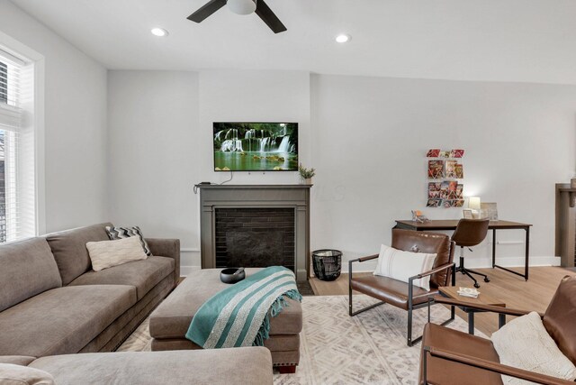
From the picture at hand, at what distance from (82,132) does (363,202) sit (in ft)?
12.2

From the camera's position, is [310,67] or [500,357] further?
[310,67]

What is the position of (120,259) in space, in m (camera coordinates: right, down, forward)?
(-1.67, 0.66, 2.79)

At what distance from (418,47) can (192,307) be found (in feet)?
11.3

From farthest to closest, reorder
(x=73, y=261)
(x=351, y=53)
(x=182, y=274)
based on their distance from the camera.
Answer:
(x=182, y=274)
(x=351, y=53)
(x=73, y=261)

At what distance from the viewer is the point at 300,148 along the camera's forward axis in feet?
12.6

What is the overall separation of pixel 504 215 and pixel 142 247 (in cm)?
507

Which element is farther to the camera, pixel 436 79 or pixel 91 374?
pixel 436 79

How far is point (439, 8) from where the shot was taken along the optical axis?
2.46m

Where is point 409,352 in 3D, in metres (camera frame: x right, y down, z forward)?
(0.91, 1.19, 2.10)

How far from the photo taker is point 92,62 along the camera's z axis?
3490mm

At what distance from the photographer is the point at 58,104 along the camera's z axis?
116 inches

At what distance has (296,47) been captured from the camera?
3.15 meters

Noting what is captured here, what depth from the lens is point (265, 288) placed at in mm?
2086

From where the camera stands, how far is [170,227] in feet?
12.8

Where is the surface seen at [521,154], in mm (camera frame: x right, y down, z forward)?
(3581, -580, 4289)

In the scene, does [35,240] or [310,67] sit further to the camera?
[310,67]

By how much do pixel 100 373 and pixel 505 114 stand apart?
5468 millimetres

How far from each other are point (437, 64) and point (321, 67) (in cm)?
148

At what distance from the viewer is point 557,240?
436 centimetres

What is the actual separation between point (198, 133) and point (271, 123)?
1032mm

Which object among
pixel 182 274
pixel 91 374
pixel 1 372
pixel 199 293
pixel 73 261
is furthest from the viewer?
pixel 182 274

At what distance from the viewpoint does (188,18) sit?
219 centimetres
